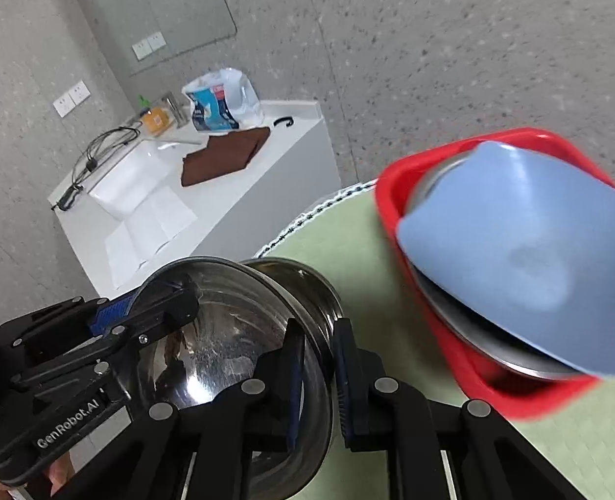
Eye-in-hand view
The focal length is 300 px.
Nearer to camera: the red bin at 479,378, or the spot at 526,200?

red bin at 479,378

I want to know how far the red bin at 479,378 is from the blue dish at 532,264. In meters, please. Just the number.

0.111

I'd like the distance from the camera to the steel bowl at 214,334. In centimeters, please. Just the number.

15.5

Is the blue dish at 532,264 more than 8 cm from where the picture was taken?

yes

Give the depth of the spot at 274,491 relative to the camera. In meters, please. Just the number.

0.102

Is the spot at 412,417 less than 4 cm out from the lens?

no

